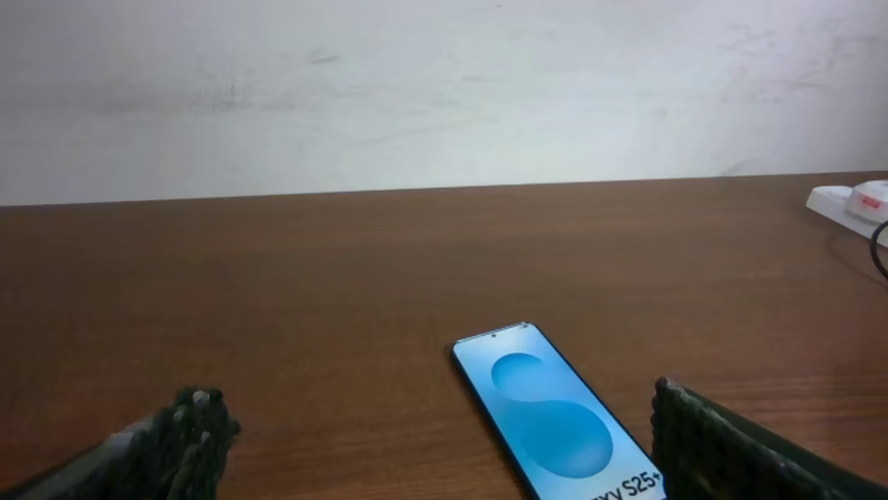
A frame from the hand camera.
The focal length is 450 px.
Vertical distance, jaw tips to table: 18 centimetres
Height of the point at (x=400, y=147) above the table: 6 centimetres
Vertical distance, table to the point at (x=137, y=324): 0 centimetres
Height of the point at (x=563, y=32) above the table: 20 centimetres
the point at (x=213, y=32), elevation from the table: 20 centimetres
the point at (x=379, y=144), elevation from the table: 7 centimetres
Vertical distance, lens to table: 25 centimetres
